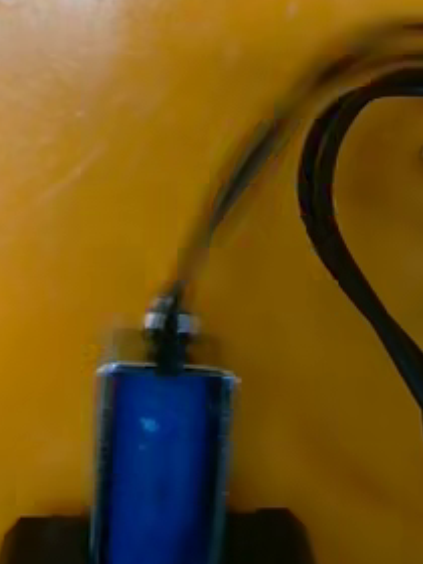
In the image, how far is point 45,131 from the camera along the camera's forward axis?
9.7cm

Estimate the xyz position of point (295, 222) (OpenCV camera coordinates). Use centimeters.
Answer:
(1.1, -0.8, 10.2)

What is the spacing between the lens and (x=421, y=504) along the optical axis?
0.111 meters

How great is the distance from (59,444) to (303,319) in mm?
36

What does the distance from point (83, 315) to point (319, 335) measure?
3.0 cm

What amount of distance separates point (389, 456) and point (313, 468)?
0.010 m

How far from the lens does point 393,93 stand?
0.315 ft

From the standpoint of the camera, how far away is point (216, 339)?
0.342 ft

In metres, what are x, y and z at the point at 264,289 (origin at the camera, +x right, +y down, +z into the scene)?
(0.007, 0.001, 0.103)

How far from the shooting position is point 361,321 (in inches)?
4.13

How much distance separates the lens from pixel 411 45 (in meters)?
0.098

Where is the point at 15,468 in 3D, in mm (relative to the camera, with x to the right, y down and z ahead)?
(-26, 24, 106)

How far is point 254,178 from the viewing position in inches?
3.94

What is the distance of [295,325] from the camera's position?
0.105 meters

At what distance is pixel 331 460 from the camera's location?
0.357 feet

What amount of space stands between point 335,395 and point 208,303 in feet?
0.067
